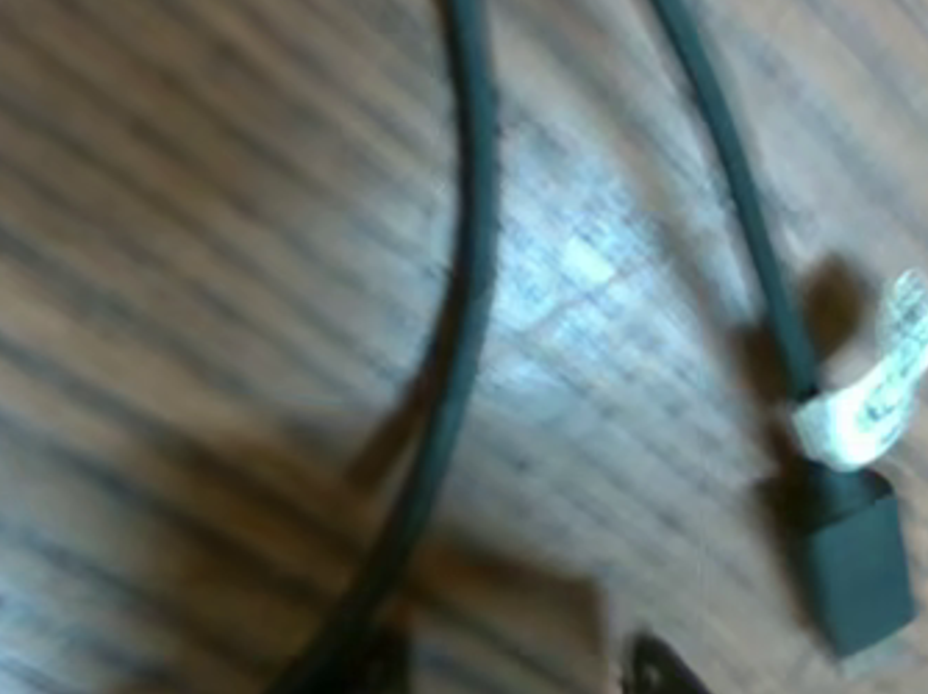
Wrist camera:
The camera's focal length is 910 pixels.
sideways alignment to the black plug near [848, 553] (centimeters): 3.7 right
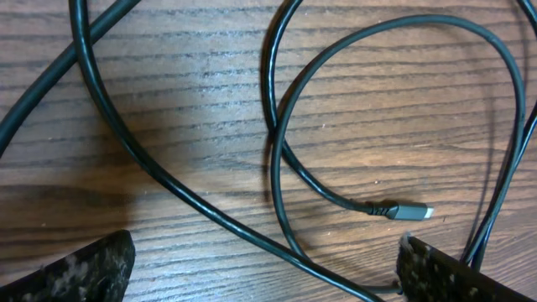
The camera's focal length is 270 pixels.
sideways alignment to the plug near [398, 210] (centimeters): 7.0 right
